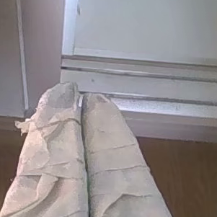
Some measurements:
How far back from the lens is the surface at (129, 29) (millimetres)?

I'd say 826mm.

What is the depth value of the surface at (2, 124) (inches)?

The camera is 28.9in from the surface at (2, 124).

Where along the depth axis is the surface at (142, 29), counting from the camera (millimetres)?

About 829mm from the camera.

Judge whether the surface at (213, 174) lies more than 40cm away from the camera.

Yep.

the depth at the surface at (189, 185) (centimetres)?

The camera is 79.4cm from the surface at (189, 185).

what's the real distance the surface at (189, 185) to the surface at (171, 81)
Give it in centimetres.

My estimate is 17.0cm.

